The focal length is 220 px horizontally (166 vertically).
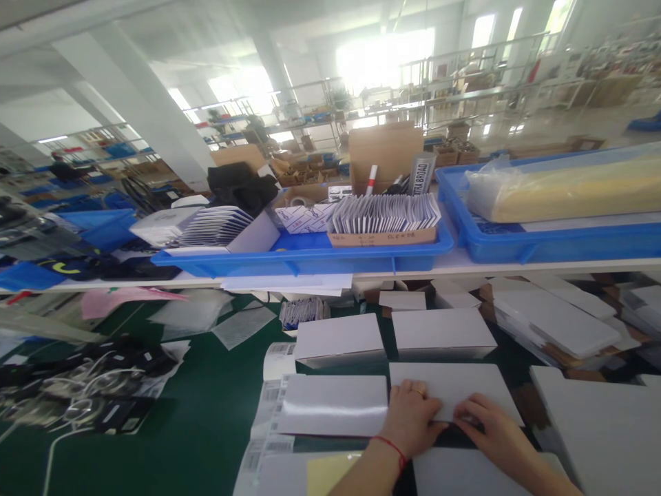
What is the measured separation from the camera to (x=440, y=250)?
237 mm

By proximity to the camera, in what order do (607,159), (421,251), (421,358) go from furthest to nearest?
(421,358) > (607,159) > (421,251)

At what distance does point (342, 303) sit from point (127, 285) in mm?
583

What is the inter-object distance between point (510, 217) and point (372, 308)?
1.922 feet

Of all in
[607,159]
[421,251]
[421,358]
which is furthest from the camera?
[421,358]

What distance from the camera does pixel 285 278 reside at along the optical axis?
33.8cm

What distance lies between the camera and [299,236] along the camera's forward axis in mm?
466

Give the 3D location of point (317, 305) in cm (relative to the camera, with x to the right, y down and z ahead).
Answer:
(-3.9, 24.6, 69.9)

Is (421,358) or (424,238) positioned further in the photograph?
(421,358)

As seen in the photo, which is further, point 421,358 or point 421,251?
point 421,358

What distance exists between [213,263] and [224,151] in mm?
323

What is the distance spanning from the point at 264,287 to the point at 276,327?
561 mm

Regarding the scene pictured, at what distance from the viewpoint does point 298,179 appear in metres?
3.89

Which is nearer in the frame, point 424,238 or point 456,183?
point 424,238

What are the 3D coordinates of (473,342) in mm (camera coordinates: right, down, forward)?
(330, 290, 467)

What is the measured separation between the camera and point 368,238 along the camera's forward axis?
0.26 meters

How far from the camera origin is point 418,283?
68.2cm

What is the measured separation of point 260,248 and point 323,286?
16.7 cm

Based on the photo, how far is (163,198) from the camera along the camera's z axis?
1.60 metres

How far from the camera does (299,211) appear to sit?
0.40m

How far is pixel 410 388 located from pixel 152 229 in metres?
0.67

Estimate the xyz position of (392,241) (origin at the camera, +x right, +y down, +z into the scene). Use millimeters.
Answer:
(74, -10, 251)

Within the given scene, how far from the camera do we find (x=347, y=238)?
0.27 meters
